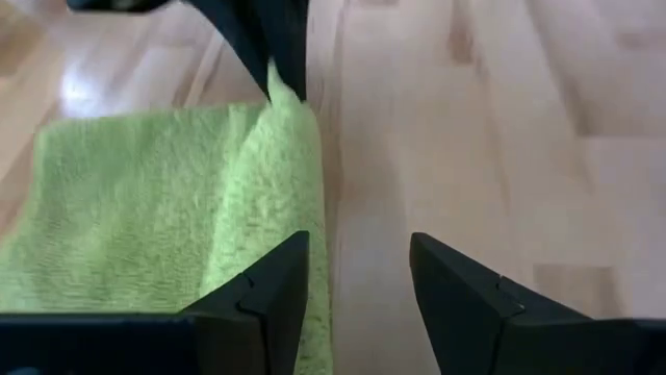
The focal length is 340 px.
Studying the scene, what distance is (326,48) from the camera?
0.221 meters

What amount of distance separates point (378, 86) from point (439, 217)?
8.9 centimetres

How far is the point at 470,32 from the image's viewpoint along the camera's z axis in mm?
223

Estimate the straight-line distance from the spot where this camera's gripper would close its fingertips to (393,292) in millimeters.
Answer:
39

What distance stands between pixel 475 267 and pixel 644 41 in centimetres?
23.8

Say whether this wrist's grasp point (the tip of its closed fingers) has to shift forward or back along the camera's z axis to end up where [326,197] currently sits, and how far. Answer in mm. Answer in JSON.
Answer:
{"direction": "forward", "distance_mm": 54}

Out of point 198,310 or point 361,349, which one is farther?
point 361,349

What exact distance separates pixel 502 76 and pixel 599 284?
125 millimetres

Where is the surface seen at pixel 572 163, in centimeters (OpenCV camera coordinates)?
(11.9, -1.4, 16.7)

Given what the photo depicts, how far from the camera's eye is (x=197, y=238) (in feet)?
0.504

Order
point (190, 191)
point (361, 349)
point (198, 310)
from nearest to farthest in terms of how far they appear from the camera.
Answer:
1. point (198, 310)
2. point (361, 349)
3. point (190, 191)

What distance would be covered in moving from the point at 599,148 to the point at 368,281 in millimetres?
139

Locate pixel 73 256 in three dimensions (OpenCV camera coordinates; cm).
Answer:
(-12.0, 3.0, 15.2)

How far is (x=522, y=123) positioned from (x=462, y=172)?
0.049 metres

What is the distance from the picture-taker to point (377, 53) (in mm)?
216

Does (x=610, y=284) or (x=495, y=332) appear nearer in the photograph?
(x=495, y=332)

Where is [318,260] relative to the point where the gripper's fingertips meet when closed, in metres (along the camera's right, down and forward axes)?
(-0.017, 0.010, 0.031)

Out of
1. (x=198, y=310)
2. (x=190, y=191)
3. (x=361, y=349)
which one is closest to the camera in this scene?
(x=198, y=310)

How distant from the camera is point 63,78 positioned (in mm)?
218

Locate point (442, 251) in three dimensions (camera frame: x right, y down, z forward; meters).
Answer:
(0.028, 0.016, 0.089)

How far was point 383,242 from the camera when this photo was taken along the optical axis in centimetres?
15.0

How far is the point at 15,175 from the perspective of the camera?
0.584 ft

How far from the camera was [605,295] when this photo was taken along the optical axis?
13.4cm

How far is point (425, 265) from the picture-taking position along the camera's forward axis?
9.1cm

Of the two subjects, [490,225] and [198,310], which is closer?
[198,310]

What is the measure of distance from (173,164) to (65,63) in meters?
0.133

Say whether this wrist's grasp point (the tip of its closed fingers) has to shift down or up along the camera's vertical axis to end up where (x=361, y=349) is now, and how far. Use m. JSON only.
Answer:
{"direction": "down", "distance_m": 0.041}
